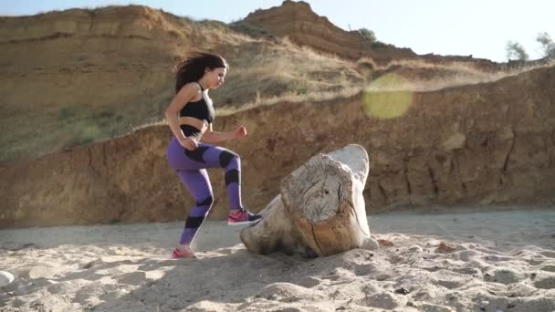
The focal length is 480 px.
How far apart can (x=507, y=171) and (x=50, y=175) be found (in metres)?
9.91

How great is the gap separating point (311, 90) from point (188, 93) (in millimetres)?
10967

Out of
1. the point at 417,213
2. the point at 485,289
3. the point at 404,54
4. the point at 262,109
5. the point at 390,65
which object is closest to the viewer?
the point at 485,289

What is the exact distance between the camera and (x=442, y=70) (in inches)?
768

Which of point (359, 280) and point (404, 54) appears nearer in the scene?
point (359, 280)

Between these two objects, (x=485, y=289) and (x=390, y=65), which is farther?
(x=390, y=65)

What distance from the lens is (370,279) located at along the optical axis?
3.00 meters

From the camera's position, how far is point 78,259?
490 cm

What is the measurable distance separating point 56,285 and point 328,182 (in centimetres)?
205

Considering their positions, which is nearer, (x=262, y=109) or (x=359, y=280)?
(x=359, y=280)

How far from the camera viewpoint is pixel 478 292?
8.13ft

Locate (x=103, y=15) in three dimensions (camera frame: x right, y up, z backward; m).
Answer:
(-8.61, 6.98, -23.59)

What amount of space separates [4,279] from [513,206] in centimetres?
721

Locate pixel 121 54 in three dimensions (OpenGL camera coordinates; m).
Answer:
(-7.36, 4.81, -22.53)

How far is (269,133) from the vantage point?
404 inches

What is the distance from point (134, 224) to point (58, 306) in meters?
7.14

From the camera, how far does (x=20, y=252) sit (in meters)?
6.50

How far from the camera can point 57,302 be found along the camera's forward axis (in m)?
2.95

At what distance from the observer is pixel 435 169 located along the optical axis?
28.7ft

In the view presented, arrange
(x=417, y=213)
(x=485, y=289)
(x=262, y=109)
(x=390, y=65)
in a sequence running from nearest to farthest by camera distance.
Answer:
1. (x=485, y=289)
2. (x=417, y=213)
3. (x=262, y=109)
4. (x=390, y=65)

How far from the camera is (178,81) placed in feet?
14.2

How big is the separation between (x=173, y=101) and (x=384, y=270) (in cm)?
222

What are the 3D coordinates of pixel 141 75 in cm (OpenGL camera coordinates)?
(-614, 363, -2144)
